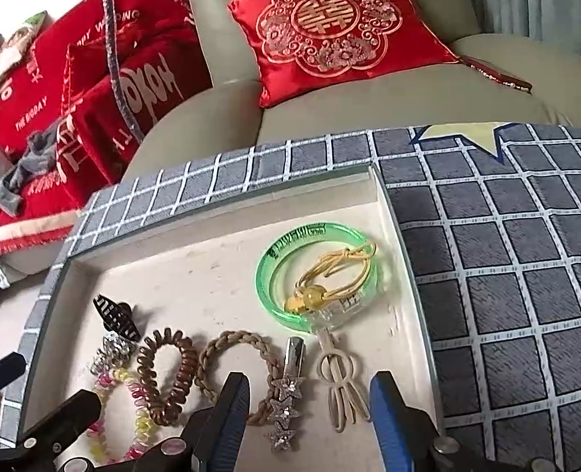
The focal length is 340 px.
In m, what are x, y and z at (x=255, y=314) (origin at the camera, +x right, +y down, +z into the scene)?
(-0.022, 0.049, 0.208)

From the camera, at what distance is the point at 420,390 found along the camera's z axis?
145mm

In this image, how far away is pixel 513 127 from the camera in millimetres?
259

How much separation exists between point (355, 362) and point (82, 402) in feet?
0.479

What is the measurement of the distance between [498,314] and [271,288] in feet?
0.452

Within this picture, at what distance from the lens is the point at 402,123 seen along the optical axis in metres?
0.460

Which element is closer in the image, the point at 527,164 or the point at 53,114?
the point at 527,164

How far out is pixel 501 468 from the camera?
0.190 ft

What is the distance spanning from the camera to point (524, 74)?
467 millimetres

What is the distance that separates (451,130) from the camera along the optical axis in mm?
282

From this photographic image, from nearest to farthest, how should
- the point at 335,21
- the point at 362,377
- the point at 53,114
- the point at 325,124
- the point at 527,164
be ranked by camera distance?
the point at 362,377, the point at 527,164, the point at 325,124, the point at 335,21, the point at 53,114

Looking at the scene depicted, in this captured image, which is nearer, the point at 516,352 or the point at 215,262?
the point at 516,352

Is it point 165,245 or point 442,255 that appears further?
point 165,245

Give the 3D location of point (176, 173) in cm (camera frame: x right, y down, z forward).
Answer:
(-12.8, -7.4, 36.8)

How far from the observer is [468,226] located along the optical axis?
8.17 inches

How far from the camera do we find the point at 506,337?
152 millimetres

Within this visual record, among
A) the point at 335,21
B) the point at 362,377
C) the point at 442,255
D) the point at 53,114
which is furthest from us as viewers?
the point at 53,114

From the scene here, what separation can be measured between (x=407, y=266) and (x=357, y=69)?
1.872 feet

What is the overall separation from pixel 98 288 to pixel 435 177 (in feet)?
1.017

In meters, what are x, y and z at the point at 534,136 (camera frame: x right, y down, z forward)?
(0.221, -0.104, 0.247)

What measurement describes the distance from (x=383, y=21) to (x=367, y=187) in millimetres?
573

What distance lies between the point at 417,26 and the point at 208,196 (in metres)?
0.609

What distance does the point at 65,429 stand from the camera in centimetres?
11.4
